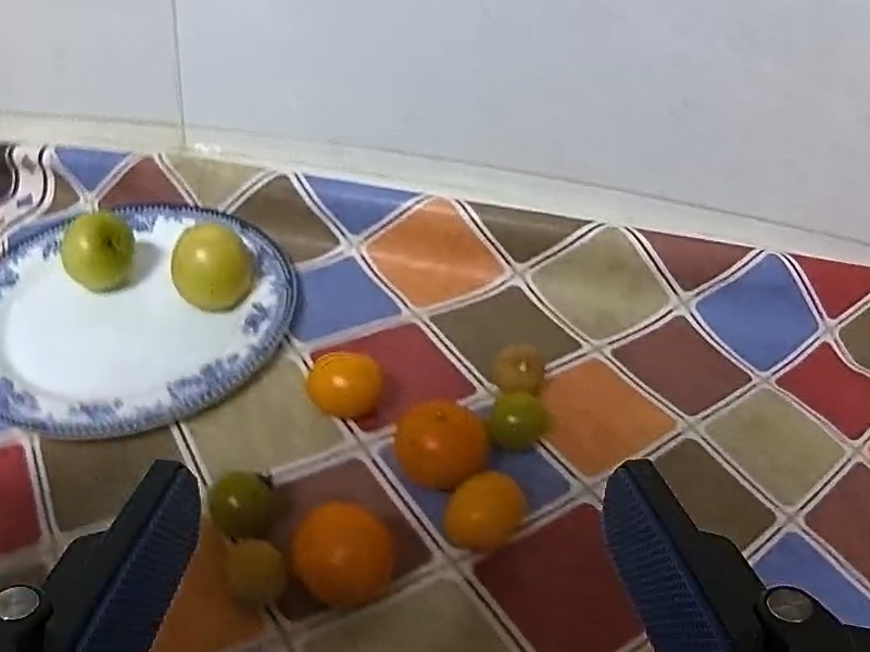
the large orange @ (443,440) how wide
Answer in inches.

Around 1.6 inches across.

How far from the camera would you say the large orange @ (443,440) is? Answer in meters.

Estimated at 0.284 meters.

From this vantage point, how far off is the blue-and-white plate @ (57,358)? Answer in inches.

Depth: 13.6 inches.

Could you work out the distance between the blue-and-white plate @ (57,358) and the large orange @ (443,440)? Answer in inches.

The distance is about 8.8 inches.

